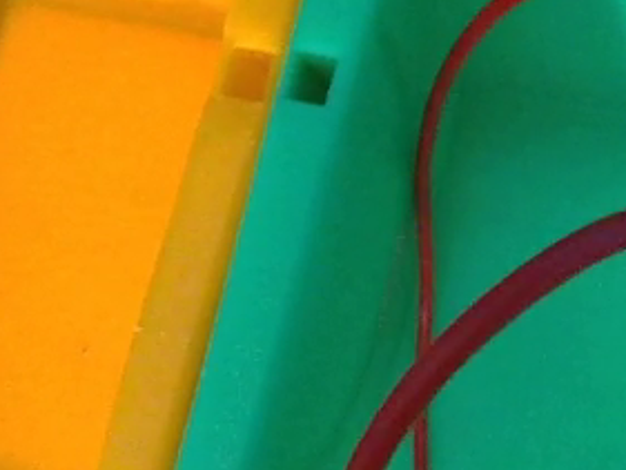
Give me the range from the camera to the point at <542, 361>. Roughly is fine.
17 centimetres

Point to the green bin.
<330, 290>

